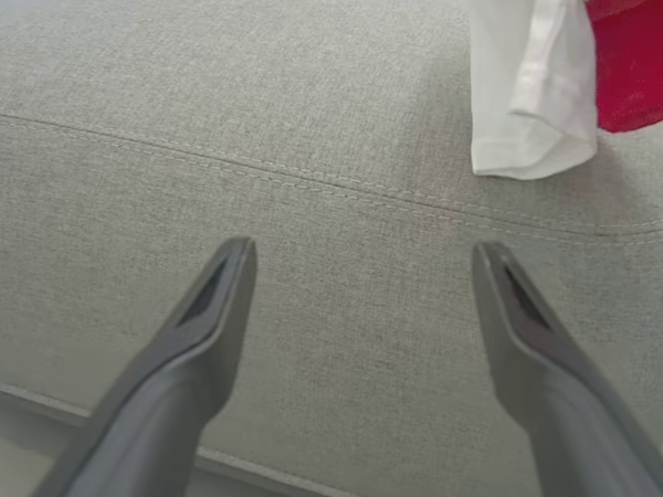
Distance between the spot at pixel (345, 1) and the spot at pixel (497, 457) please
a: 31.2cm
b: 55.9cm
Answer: a: 31.2cm
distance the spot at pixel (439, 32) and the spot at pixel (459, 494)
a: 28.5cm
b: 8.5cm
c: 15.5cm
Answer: a: 28.5cm
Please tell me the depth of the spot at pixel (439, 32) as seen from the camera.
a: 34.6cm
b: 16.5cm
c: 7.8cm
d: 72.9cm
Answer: a: 34.6cm
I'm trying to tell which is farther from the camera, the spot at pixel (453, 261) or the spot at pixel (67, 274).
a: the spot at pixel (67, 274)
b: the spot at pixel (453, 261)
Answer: a: the spot at pixel (67, 274)
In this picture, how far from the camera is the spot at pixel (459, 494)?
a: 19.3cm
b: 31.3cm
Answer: b: 31.3cm
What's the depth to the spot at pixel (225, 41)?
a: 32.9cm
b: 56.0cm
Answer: a: 32.9cm
